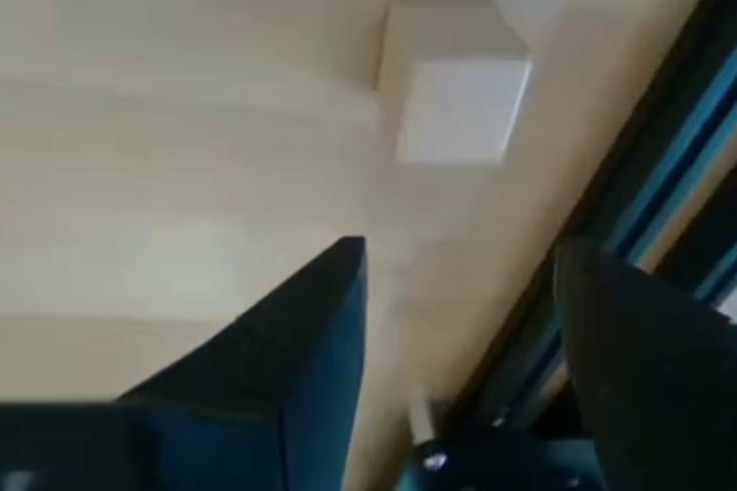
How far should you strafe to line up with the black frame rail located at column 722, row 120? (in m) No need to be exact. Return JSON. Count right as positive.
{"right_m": 0.08}
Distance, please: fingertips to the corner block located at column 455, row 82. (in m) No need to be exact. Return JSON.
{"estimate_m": 0.05}
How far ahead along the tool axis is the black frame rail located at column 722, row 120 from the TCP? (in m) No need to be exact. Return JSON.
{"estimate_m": 0.08}
